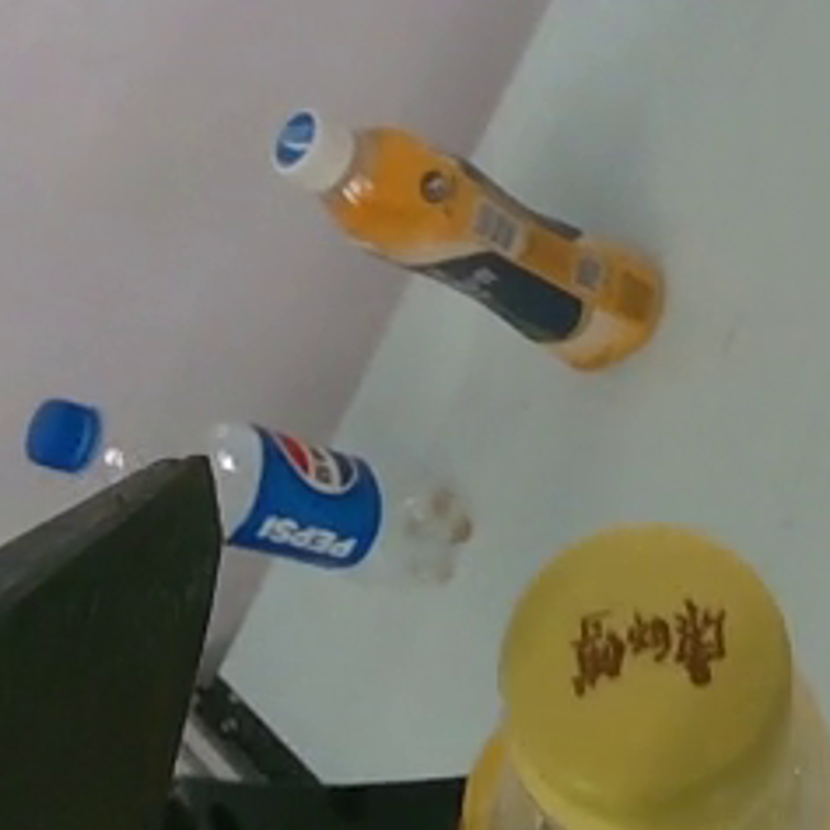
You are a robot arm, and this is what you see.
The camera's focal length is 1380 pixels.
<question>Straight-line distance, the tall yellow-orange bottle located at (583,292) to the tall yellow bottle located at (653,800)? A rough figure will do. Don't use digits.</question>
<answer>Five hundred thirty millimetres.</answer>
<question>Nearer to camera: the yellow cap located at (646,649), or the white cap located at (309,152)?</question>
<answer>The yellow cap.</answer>
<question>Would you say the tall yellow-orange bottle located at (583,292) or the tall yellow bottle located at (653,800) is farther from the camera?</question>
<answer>The tall yellow-orange bottle.</answer>
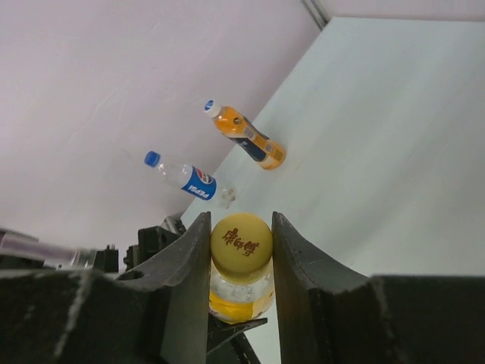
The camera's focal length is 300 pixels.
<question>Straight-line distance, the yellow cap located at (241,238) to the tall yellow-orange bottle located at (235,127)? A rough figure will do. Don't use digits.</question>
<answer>Four hundred ninety-two millimetres.</answer>
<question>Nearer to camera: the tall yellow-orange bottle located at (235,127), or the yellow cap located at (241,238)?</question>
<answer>The yellow cap.</answer>
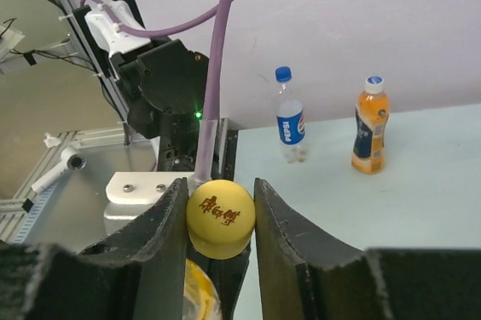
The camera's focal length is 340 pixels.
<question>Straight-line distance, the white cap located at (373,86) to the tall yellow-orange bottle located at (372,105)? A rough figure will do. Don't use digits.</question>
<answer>Thirty-five millimetres.</answer>
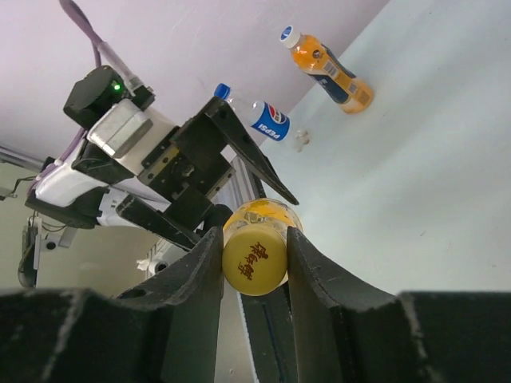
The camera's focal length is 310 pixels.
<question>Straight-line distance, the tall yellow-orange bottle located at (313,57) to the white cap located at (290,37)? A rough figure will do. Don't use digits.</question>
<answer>Fifty millimetres.</answer>
